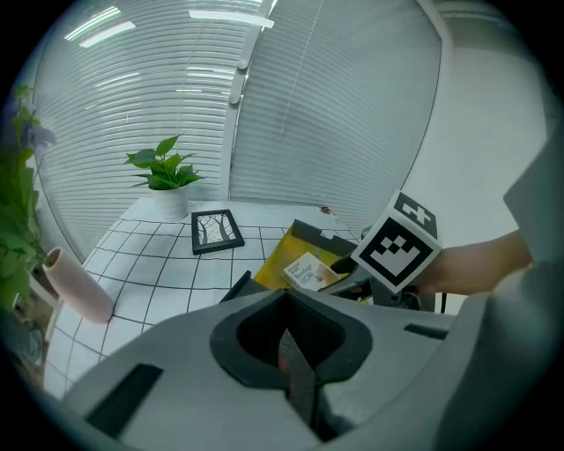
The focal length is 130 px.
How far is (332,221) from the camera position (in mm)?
526

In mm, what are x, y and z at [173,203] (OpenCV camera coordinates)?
(-272, -54, 271)

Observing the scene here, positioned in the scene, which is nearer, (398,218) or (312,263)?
(398,218)

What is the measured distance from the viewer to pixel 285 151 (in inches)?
17.40

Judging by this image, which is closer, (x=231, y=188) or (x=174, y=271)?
(x=174, y=271)

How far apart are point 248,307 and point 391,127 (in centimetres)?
88.2

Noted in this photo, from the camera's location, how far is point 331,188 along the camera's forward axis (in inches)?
23.57

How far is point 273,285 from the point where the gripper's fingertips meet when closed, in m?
0.140

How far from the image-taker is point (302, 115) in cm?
37.9

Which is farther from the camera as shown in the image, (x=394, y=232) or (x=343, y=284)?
(x=343, y=284)

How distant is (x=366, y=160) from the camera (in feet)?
1.822

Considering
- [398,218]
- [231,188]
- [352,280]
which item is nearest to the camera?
[398,218]

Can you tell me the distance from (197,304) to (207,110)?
19.35 inches

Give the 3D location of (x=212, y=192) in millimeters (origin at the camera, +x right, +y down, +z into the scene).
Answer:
(-257, -118, 444)

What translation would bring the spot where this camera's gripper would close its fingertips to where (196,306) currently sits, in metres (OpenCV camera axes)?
(-0.143, 0.074, 0.057)

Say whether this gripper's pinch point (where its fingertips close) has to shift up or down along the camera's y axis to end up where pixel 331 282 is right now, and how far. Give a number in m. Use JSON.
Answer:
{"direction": "down", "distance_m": 0.060}

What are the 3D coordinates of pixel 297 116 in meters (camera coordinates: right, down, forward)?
(0.047, -0.367, 0.377)

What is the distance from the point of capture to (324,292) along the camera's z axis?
178 millimetres

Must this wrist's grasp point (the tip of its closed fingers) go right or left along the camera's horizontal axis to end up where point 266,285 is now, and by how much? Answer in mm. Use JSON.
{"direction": "left", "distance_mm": 39}

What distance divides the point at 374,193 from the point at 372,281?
2.554 ft

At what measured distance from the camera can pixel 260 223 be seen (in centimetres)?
39.4

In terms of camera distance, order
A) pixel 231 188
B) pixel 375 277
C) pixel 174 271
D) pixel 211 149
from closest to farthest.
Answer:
pixel 375 277 < pixel 174 271 < pixel 211 149 < pixel 231 188

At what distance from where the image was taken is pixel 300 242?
36.0 cm

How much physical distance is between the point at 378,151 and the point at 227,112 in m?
0.688

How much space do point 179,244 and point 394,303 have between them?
1.255ft

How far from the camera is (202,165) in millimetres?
382

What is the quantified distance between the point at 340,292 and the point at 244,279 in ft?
0.410
